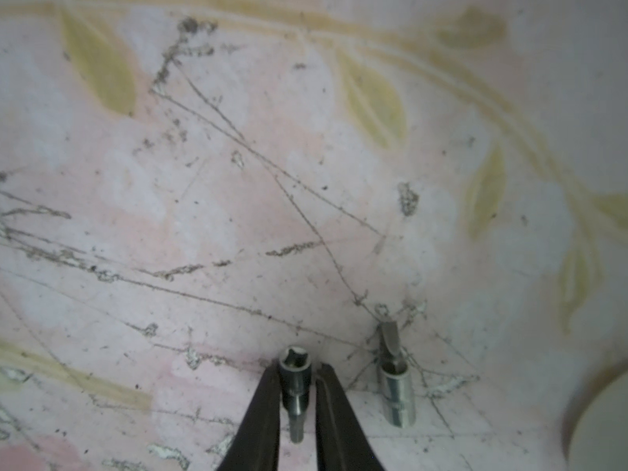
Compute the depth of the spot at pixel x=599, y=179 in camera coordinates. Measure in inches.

The depth of the spot at pixel x=599, y=179 is 3.4 in.

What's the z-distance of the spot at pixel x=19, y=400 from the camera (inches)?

In this image, the depth of the spot at pixel x=19, y=400 is roughly 3.8 in.

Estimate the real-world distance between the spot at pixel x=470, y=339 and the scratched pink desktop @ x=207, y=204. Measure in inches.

The real-world distance between the spot at pixel x=470, y=339 and the scratched pink desktop @ x=207, y=204 is approximately 3.9 in.

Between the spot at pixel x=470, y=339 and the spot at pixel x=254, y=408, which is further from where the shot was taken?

Between the spot at pixel x=470, y=339 and the spot at pixel x=254, y=408, the one that lies farther from the camera is the spot at pixel x=470, y=339.

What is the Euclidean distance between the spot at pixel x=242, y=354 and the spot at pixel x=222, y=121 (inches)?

A straight line from the spot at pixel x=242, y=354 to the spot at pixel x=222, y=121 would be 2.9 in long.

